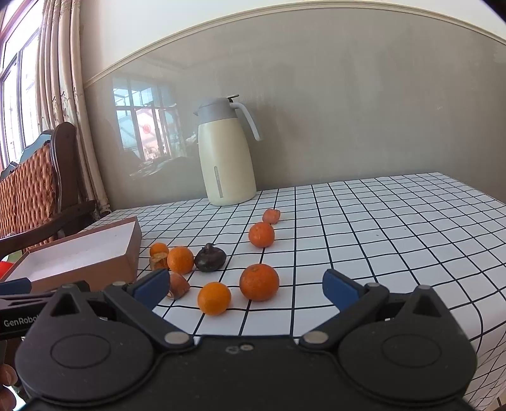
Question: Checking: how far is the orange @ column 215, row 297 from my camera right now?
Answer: around 22.2 cm

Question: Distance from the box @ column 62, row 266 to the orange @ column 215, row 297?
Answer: around 40.8 cm

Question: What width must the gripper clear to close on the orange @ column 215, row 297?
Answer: around 3.3 cm

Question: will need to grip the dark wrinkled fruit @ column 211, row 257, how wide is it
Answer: around 4.1 cm

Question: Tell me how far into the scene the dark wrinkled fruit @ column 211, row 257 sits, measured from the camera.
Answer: around 31.1 cm

